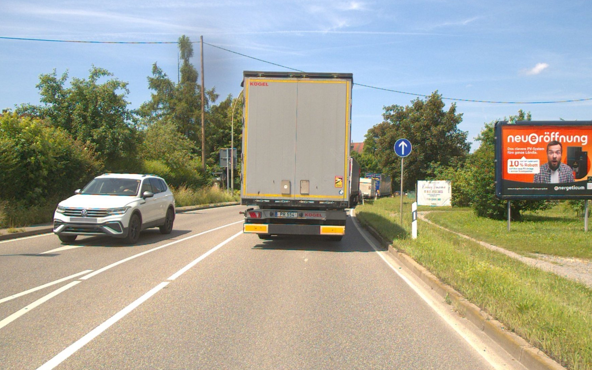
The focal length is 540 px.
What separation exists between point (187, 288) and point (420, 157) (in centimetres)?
3656

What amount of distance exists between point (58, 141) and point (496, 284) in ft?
57.5

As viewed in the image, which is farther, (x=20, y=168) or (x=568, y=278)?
(x=20, y=168)

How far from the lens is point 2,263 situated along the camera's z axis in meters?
10.1

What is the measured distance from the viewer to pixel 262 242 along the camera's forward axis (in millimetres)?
14387

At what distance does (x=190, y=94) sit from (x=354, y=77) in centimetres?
3863

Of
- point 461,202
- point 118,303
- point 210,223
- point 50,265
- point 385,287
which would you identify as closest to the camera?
point 118,303

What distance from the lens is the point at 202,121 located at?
42001mm

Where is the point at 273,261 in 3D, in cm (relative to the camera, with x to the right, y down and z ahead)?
(-44, 146, 1085)

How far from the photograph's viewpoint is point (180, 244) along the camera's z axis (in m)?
13.6

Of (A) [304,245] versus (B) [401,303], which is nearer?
(B) [401,303]

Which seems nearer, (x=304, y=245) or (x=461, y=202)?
(x=304, y=245)

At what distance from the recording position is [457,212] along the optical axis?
31054 mm

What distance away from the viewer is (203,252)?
1215 cm

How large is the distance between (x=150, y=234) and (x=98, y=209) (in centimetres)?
152

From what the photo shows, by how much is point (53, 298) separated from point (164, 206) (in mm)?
8503

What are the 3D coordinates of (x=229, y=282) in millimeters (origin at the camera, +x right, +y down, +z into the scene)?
(-1041, 1454, 8599)

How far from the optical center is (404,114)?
52323 mm

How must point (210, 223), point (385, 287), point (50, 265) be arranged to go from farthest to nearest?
point (210, 223) > point (50, 265) > point (385, 287)

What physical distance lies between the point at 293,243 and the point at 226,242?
1.75 m

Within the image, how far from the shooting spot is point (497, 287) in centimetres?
715

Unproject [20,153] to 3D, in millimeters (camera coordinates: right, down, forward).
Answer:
(-8717, -944, 17469)

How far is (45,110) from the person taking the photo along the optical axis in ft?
80.8
